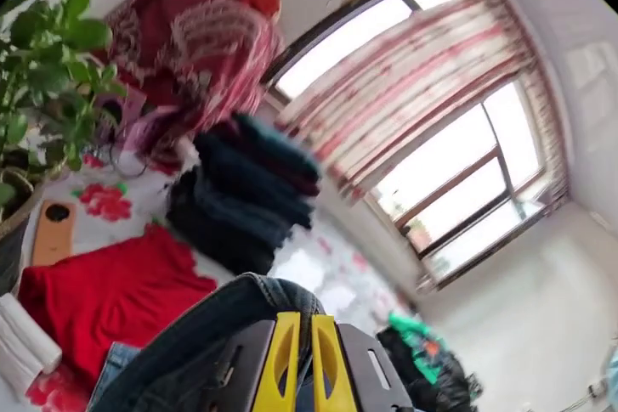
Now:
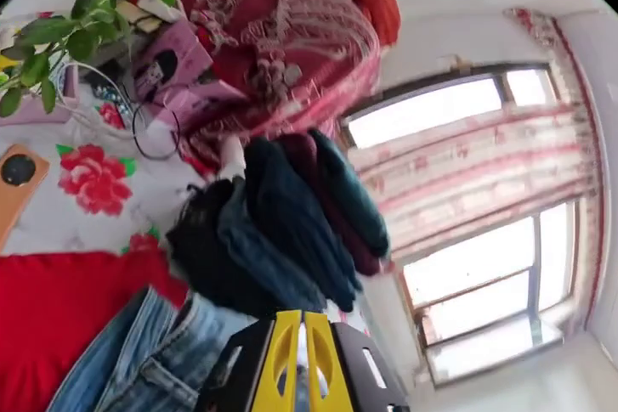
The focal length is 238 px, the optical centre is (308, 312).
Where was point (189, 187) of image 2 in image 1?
[166, 185]
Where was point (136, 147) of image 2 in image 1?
[119, 174]
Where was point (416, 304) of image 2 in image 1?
[395, 219]
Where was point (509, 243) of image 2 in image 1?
[465, 136]
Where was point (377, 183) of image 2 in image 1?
[317, 124]
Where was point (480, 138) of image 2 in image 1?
[398, 51]
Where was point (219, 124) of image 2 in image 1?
[168, 135]
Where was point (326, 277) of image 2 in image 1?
[281, 206]
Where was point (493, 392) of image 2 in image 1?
[496, 279]
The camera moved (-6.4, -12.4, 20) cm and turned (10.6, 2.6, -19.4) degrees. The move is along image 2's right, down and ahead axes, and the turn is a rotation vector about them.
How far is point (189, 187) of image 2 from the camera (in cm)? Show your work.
Same point in image 1: (166, 185)
Lens distortion: too large to triangulate
Estimated depth ~ 45.6 cm
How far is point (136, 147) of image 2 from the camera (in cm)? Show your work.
Same point in image 1: (119, 174)
Lens distortion: too large to triangulate
Estimated depth ~ 33.8 cm
